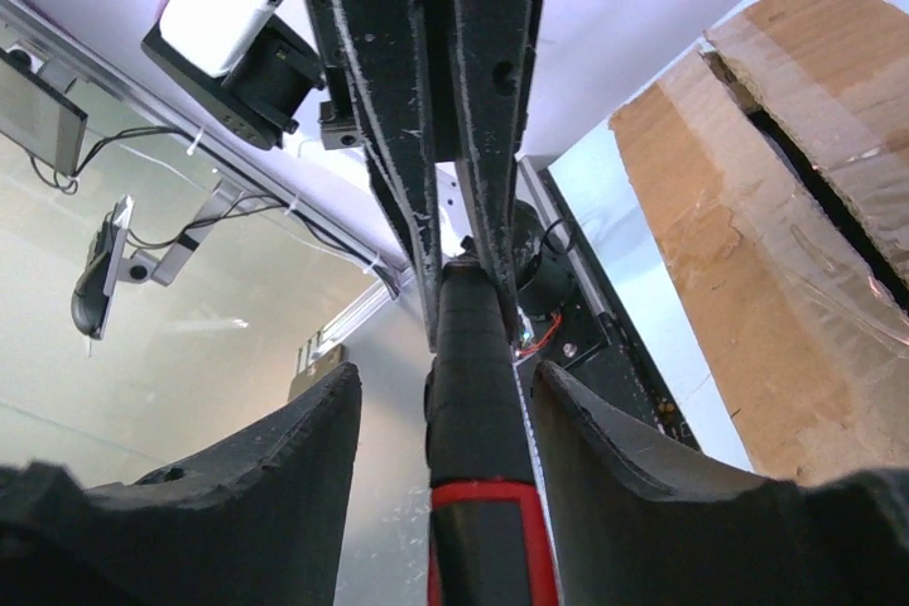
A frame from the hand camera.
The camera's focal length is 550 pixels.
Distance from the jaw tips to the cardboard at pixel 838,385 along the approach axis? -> 0.010 m
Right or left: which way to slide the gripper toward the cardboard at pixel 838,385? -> right
